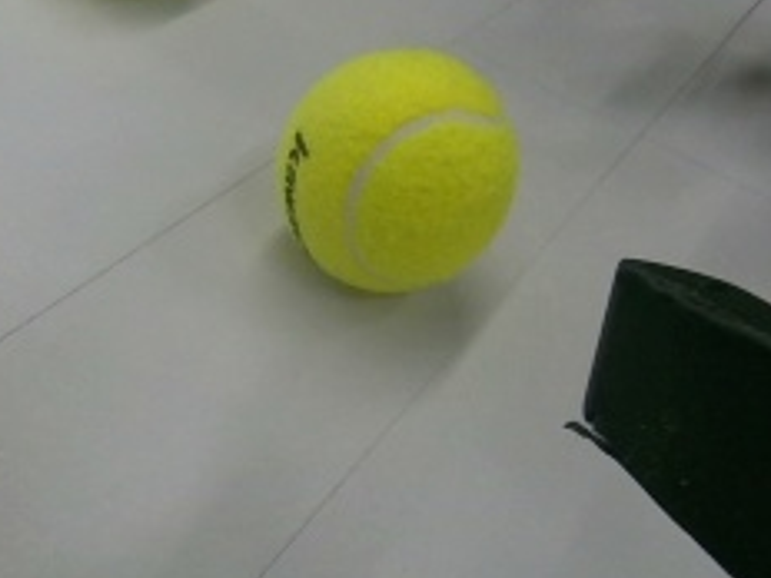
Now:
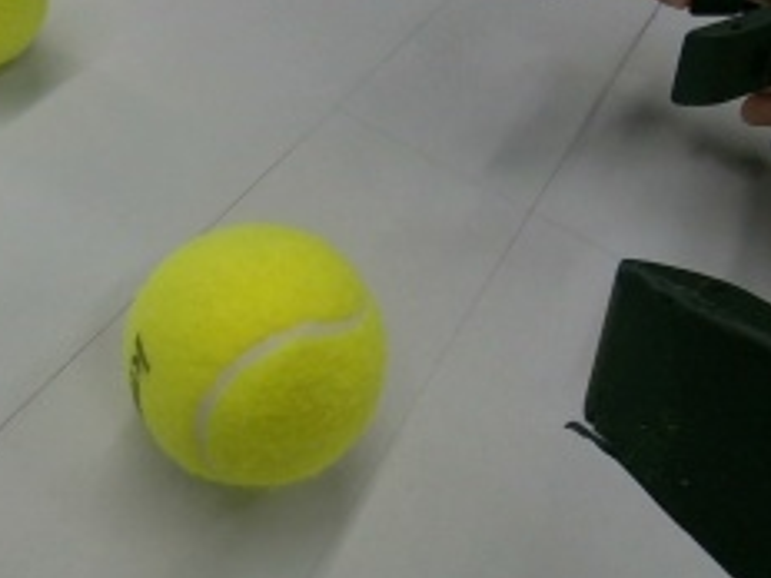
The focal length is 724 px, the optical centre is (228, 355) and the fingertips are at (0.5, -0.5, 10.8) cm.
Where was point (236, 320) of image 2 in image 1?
[394, 102]
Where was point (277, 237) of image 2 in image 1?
[428, 53]
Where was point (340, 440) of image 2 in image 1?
[475, 233]
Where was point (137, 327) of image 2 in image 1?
[297, 124]
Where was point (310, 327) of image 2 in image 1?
[459, 114]
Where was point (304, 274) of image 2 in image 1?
[454, 75]
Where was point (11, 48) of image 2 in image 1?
out of view
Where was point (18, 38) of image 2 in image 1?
out of view
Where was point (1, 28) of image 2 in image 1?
out of view
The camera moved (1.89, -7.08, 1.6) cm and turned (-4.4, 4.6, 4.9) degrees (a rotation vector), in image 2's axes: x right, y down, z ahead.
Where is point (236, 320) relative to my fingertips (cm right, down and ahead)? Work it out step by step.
Same point in image 1: (394, 102)
Lens distortion: small
Without the rotation = (394, 102) rotated by (4.4, -4.6, -4.9) degrees = (313, 31)
Shift in y = 31 − 320 = -289 px
Pixels from centre = 31 − 355 = -324 px
Depth = (focal length × move down − pixels from centre × move ahead) / shift = (724 × (-7.08) − (-324) × 1.6) / (-289) = (-5125.92 − (-518.4)) / (-289) = -4607.52 / (-289) = 15.9 cm
Right of the camera = (x − centre x) × depth / focal length = (236 − 228) × 15.9 / 724 = 0.2 cm
Down from the camera = (y − centre y) × depth / focal length = (320 − 355) × 15.9 / 724 = -0.8 cm
Offset = (right, down, depth) − fingertips = (0.2, -0.8, 15.9) − (0.5, -0.5, 10.8) = (-0.3, -0.3, 5.1) cm
Is that point where the fingertips would close? no
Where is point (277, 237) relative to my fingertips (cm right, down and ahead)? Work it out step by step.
Same point in image 1: (428, 53)
Lens distortion: small
Without the rotation = (428, 53) rotated by (4.4, -4.6, -4.9) degrees = (344, -23)
Shift in y = -23 − 237 = -260 px
Pixels from centre = -23 − 355 = -378 px
Depth = (focal length × move down − pixels from centre × move ahead) / shift = (724 × (-7.08) − (-378) × 1.6) / (-260) = (-5125.92 − (-604.8)) / (-260) = -4521.12 / (-260) = 17.4 cm
Right of the camera = (x − centre x) × depth / focal length = (277 − 228) × 17.4 / 724 = 1.2 cm
Down from the camera = (y − centre y) × depth / focal length = (237 − 355) × 17.4 / 724 = -2.8 cm
Offset = (right, down, depth) − fingertips = (1.2, -2.8, 17.4) − (0.5, -0.5, 10.8) = (0.7, -2.3, 6.6) cm
Is that point where the fingertips would close? no
